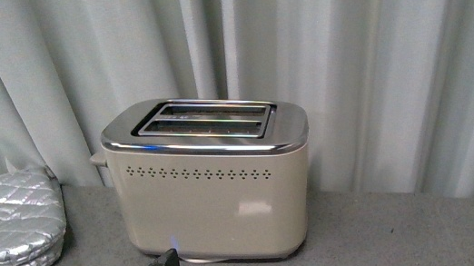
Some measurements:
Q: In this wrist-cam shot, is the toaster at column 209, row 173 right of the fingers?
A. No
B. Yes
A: A. No
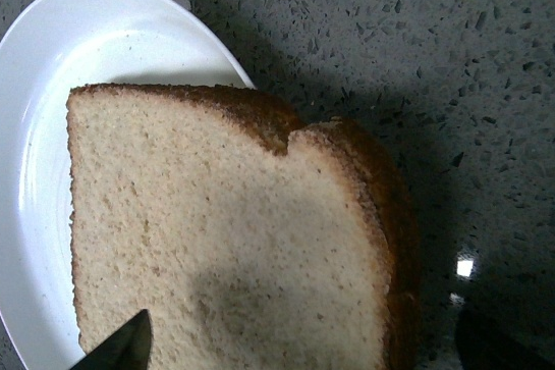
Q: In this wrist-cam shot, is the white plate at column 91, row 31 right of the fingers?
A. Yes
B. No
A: B. No
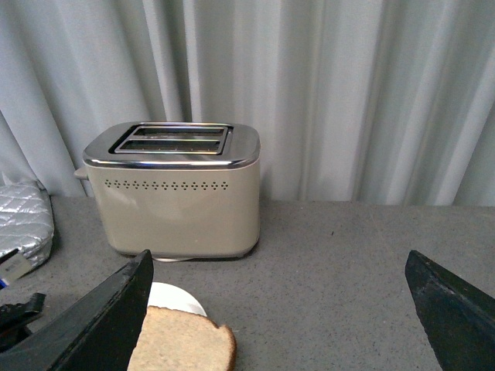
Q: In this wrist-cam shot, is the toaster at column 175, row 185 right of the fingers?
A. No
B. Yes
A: A. No
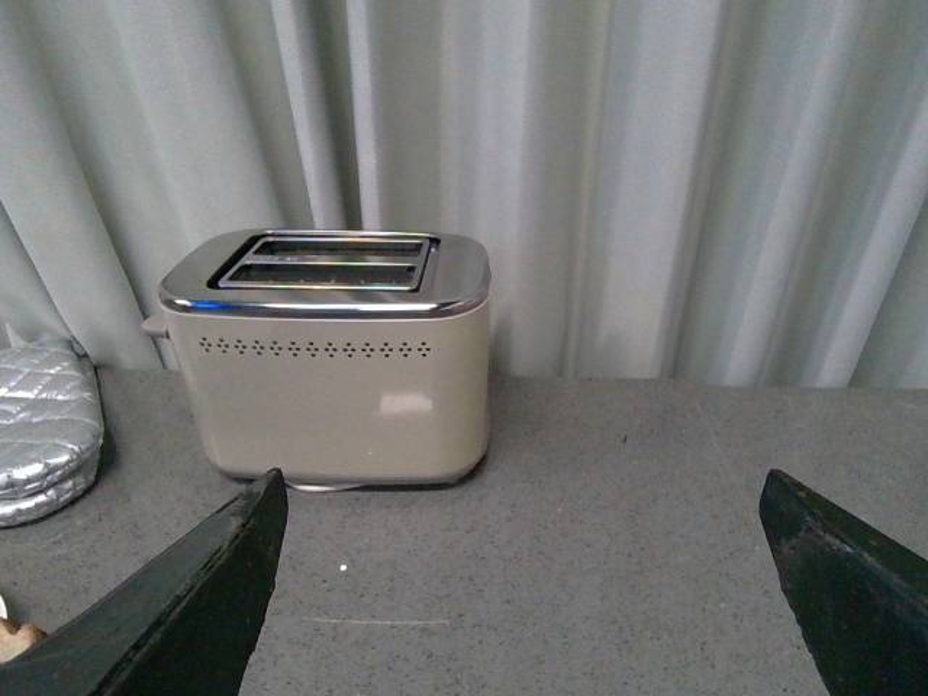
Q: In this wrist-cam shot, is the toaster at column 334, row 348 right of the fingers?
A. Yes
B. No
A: B. No
